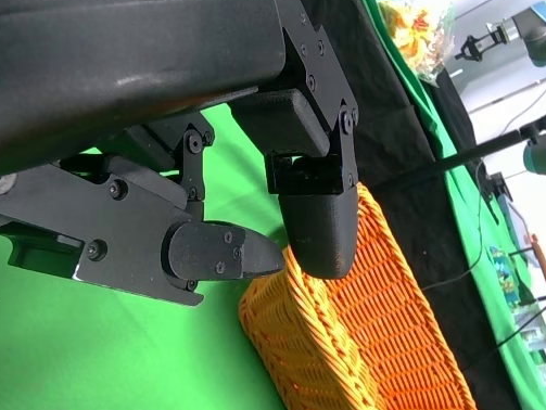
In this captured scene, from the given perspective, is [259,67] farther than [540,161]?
No

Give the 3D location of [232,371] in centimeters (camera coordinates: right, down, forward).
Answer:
(-2.8, 11.6, 30.2)

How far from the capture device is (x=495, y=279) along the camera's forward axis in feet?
2.842

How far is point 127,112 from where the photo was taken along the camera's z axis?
6.1 cm

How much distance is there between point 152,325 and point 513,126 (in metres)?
1.690

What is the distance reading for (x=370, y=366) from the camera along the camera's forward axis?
43.7cm

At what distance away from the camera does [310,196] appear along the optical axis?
135mm

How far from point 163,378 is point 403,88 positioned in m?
0.688

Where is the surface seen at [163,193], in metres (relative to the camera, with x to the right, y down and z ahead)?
(-0.026, -0.003, 0.104)

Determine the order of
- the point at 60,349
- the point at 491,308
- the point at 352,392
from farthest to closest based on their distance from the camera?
1. the point at 491,308
2. the point at 352,392
3. the point at 60,349

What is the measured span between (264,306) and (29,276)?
0.147m

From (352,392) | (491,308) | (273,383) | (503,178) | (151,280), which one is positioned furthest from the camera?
(503,178)

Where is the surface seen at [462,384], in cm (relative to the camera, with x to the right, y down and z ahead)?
(19.5, 18.4, 42.7)

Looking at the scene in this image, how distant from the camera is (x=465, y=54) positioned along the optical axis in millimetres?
1207

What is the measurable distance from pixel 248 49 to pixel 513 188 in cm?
188.4

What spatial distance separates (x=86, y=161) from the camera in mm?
91

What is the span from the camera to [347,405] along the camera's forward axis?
0.262 meters

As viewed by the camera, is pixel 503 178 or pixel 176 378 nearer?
pixel 176 378

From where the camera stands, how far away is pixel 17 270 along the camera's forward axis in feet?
0.700

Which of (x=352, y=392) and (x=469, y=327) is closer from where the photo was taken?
(x=352, y=392)

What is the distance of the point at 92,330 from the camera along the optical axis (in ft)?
0.763

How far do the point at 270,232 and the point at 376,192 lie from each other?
501 millimetres

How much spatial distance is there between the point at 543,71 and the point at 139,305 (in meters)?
1.709
